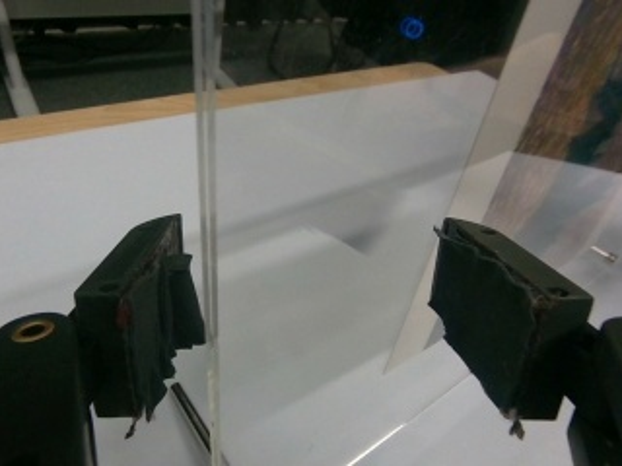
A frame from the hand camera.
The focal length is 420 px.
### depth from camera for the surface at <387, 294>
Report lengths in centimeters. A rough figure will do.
14 centimeters

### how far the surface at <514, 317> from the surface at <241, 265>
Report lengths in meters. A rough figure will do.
0.05 meters

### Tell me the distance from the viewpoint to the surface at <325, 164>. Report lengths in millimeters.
86 millimeters

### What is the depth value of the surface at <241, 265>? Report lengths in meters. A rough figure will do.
0.08 meters

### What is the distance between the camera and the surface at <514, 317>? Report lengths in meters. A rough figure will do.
0.08 meters

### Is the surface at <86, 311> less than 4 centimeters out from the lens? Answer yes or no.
No

